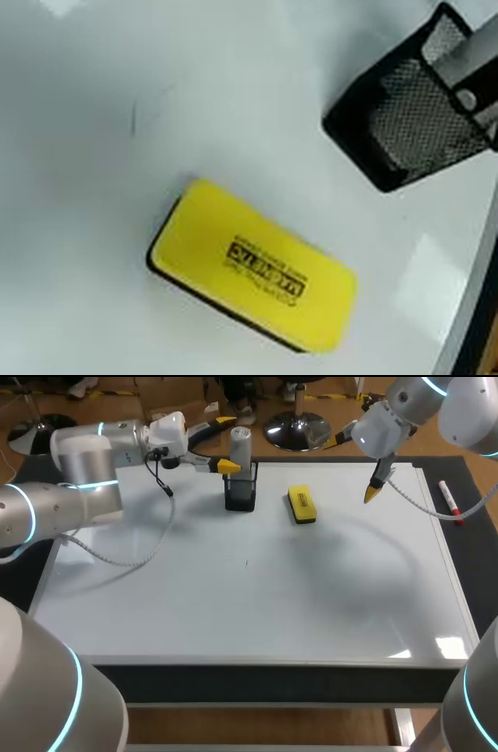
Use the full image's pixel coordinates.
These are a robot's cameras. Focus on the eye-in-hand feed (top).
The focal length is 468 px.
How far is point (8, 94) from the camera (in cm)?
23.8
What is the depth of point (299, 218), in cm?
27.9
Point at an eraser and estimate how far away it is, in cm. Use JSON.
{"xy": [253, 265], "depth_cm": 22.3}
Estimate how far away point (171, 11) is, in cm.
29.7
